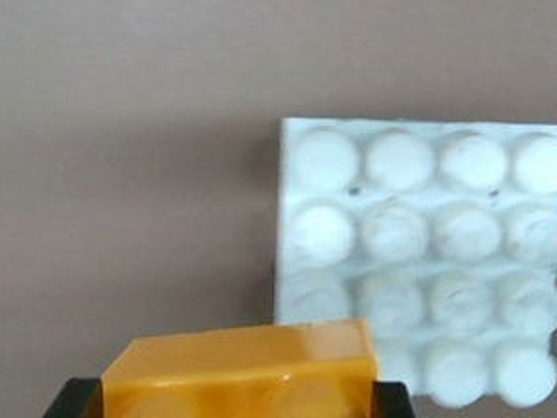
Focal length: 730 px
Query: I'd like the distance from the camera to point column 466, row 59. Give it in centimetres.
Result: 31.3 cm
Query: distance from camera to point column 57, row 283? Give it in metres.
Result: 0.325 m
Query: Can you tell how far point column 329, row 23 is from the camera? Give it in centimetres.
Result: 30.4 cm
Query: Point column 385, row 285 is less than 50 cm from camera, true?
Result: yes
